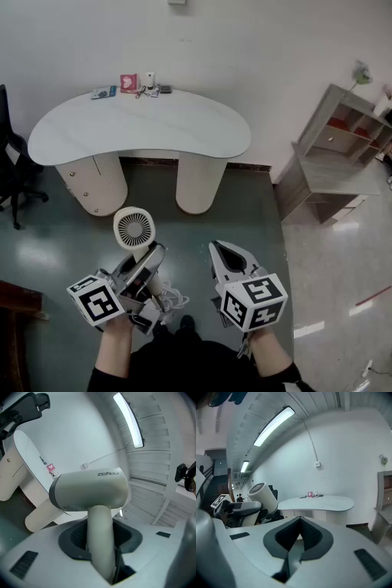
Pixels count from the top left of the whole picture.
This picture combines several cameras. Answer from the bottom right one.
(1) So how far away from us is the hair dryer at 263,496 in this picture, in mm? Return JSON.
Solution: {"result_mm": 156}
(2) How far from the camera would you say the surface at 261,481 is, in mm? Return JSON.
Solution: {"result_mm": 2480}
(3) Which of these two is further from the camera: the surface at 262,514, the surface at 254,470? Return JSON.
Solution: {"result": "surface at 254,470"}
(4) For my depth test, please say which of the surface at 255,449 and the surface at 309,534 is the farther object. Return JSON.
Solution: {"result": "surface at 255,449"}
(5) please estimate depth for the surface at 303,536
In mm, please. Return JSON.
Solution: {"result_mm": 88}
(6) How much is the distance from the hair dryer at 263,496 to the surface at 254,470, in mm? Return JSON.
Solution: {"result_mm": 3775}
